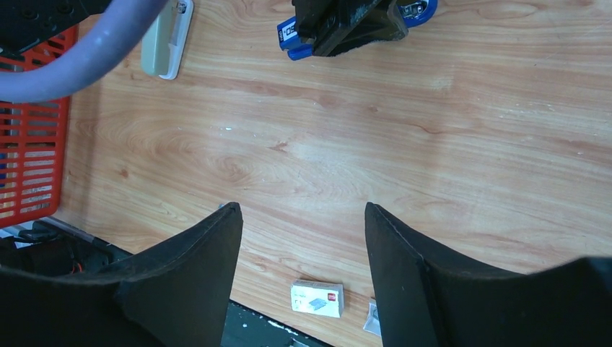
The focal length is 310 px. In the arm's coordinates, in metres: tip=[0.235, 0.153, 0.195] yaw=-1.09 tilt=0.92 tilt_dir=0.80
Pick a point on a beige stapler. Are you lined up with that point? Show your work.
Beige stapler: at (166, 40)
Where the gripper would land if lowered vertically: (368, 185)
Gap right in the picture ≈ -0.238 m
Gap up in the picture ≈ 0.176 m
Picture right, in the arm's axes = (cos(yaw), sin(yaw)) = (cos(-1.09), sin(-1.09)) = (0.462, -0.887)
Picture up, in the arm's axes = (-sin(yaw), cos(yaw)) = (0.887, 0.462)
Move = gap right · picture right + gap up · picture up = -0.238 · (0.462, -0.887) + 0.176 · (0.887, 0.462) = (0.046, 0.292) m
Target = tip + move = (0.235, 0.153) + (0.046, 0.292) = (0.281, 0.445) m
Distance to move = √(0.046² + 0.292²) = 0.296 m
Lined up (within 0.02 m)? 0.296 ≥ 0.02, so no
